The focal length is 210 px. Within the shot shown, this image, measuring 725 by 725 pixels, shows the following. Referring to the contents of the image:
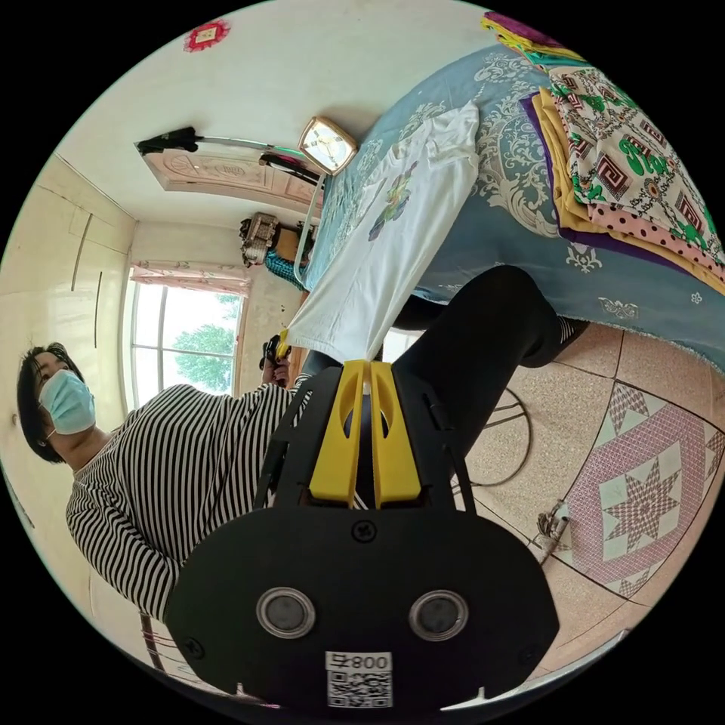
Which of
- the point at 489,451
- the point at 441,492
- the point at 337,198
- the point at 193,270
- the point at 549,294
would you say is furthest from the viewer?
the point at 193,270

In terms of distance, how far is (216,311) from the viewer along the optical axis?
2.983m

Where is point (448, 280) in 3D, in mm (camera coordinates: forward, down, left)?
(499, -227, -217)

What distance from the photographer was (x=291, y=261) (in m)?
2.621

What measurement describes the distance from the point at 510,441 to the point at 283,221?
3284mm

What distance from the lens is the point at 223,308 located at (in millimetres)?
3018

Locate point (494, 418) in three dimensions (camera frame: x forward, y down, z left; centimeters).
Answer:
(76.1, 20.6, -53.3)

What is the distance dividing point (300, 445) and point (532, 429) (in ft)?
2.841

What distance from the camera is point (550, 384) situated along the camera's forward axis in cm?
56.6

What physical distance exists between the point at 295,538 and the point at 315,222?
120.62 inches

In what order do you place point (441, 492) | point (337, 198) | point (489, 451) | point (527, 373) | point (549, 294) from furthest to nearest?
point (337, 198) → point (489, 451) → point (527, 373) → point (549, 294) → point (441, 492)

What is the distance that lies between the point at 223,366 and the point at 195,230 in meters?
2.404

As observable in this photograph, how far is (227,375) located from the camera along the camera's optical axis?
339.0cm

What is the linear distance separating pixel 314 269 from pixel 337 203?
435mm

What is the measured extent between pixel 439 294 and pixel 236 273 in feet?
10.987

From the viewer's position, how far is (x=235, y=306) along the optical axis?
3.086 meters

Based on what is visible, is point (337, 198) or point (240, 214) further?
point (240, 214)

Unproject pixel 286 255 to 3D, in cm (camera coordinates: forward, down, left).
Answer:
(251.4, -151.2, 106.0)

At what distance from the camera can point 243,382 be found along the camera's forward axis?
3393mm

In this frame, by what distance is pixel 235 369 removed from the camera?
329.1cm

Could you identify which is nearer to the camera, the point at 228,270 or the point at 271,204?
the point at 271,204

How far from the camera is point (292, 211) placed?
6.783 feet

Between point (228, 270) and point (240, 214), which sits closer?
point (240, 214)
